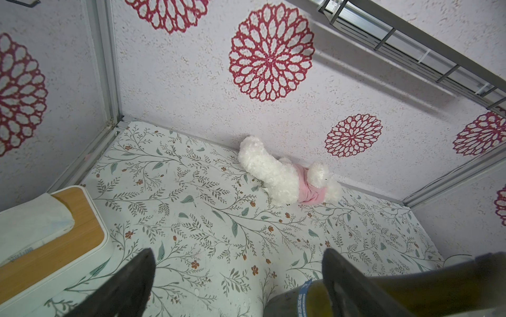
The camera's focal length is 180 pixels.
Which one is less far from the gripper tips: the white cloth @ (x=34, y=222) or the blue-edged label @ (x=303, y=293)? Reply in plain English. -> Of the two candidates, the white cloth @ (x=34, y=222) and the blue-edged label @ (x=303, y=293), the one nearest the TCP is the blue-edged label.
